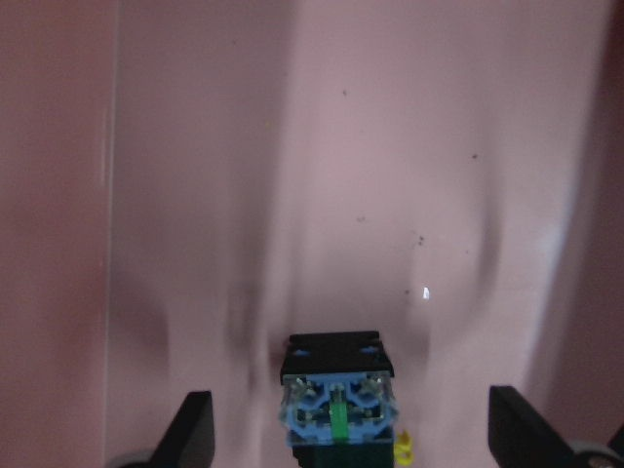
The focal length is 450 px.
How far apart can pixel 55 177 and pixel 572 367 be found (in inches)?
7.24

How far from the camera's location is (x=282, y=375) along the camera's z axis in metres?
0.14

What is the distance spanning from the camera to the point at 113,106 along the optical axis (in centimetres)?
14.7

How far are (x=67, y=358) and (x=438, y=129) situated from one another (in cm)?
14.2

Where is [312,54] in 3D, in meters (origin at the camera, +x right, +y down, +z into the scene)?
(0.000, -0.059, 0.146)

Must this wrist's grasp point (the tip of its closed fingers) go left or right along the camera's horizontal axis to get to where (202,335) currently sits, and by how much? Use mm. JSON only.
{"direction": "left", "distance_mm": 52}

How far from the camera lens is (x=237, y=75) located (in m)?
0.15

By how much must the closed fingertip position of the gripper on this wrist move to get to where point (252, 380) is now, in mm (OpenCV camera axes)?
(-35, -4, 7)

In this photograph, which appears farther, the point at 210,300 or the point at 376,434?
the point at 210,300

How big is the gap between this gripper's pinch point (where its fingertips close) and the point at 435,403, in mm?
35

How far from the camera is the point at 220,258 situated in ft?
0.52

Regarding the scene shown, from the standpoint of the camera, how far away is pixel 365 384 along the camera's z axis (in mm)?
139

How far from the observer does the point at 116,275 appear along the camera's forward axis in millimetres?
159

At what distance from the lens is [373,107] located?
14.9 centimetres

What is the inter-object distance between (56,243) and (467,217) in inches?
5.16

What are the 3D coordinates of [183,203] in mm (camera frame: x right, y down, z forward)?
(-44, -11, 154)

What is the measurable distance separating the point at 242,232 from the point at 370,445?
0.264 feet

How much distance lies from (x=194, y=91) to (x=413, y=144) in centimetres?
7.4

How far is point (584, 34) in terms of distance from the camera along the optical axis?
0.14m

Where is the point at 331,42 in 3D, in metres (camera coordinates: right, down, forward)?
(0.006, -0.062, 0.145)

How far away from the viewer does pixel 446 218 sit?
0.15 meters

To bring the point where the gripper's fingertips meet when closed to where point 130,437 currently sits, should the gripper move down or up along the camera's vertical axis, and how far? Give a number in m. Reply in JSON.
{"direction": "down", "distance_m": 0.019}

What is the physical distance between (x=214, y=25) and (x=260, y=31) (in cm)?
1.5
